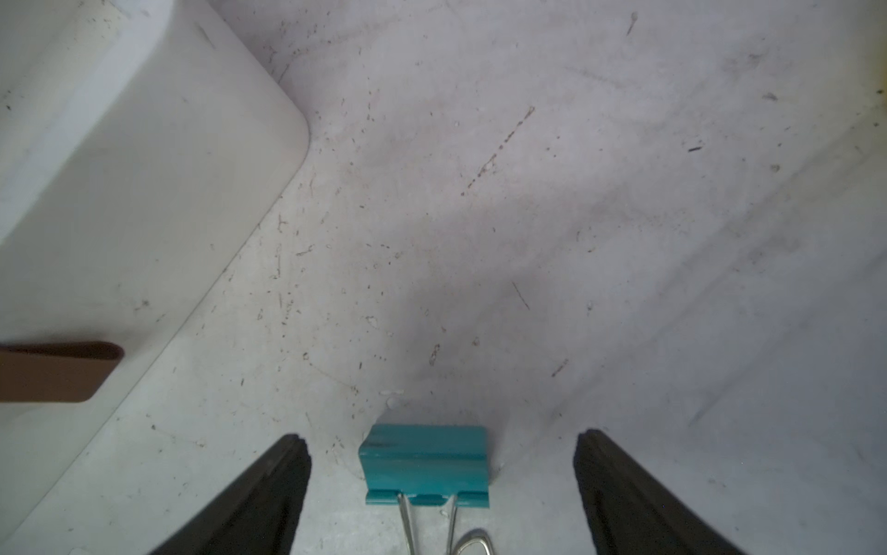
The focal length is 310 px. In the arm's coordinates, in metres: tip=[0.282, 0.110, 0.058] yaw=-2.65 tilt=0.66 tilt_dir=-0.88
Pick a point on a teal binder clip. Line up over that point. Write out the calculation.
Teal binder clip: pixel (424, 456)
Where the gripper would land: (455, 412)
Error right in the picture: about -0.011 m
Error up in the picture: about -0.012 m
Picture right, in the arm's axes = (cos(yaw), sin(yaw)) = (cos(-2.65), sin(-2.65)) = (-0.882, -0.472)
Picture up, in the arm's axes = (-sin(yaw), cos(yaw)) = (0.472, -0.882)
Move = error right * picture right + error up * picture up = -0.011 * (-0.882, -0.472) + (-0.012) * (0.472, -0.882) = (0.004, 0.016) m
Target = tip + move = (0.282, 0.110) + (0.004, 0.016) = (0.286, 0.126) m
Distance to move = sqrt(0.004^2 + 0.016^2) = 0.016 m
Lined up already (within 0.02 m)? 0.016 < 0.02, so yes
